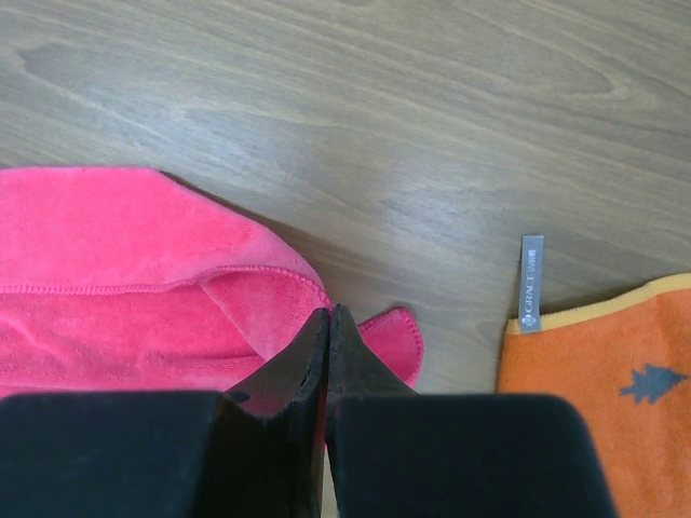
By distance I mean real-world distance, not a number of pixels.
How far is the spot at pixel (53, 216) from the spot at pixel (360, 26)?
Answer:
8.6 inches
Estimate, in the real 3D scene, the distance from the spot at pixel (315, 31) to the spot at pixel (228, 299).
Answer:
6.6 inches
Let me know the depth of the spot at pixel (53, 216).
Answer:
10.2 inches
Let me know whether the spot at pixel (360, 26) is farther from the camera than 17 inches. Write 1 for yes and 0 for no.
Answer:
0
